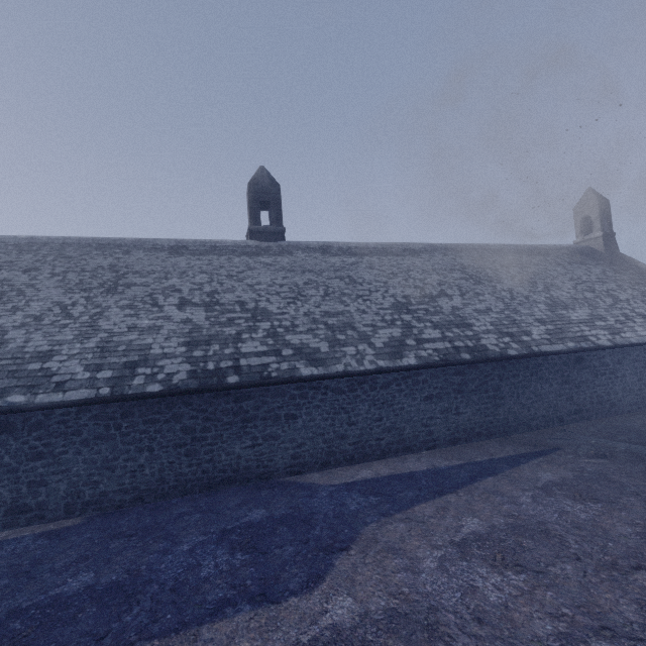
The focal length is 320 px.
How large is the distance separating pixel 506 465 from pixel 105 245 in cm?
1718

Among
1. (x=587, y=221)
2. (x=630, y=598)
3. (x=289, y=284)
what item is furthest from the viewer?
(x=587, y=221)

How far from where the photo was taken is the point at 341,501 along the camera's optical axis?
25.8 ft

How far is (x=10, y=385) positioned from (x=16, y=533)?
3.45 metres

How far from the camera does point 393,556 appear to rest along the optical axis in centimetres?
579

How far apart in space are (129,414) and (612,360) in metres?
17.8

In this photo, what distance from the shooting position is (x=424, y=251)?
18.3 metres

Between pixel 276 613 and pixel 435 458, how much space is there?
267 inches

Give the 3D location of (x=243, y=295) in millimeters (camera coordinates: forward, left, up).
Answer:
(12586, 3087, 1082)

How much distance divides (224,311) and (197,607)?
27.3 ft

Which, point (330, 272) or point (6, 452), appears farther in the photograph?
point (330, 272)

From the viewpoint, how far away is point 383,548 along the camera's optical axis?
19.8ft

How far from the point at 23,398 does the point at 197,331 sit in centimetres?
443

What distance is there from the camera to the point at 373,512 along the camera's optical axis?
7.29 m

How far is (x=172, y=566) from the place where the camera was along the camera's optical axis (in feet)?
19.5

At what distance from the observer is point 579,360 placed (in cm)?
1293

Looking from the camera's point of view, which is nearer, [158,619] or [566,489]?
[158,619]

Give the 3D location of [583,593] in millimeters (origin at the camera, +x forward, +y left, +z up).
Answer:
(4730, -3821, -3954)

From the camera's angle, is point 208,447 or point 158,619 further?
point 208,447

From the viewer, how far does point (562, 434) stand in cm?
1145

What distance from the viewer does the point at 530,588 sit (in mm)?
4867

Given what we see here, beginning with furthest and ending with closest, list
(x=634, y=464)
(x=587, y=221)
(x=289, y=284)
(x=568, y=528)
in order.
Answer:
(x=587, y=221), (x=289, y=284), (x=634, y=464), (x=568, y=528)

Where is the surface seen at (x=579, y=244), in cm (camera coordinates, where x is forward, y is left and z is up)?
(2306, -1834, 559)
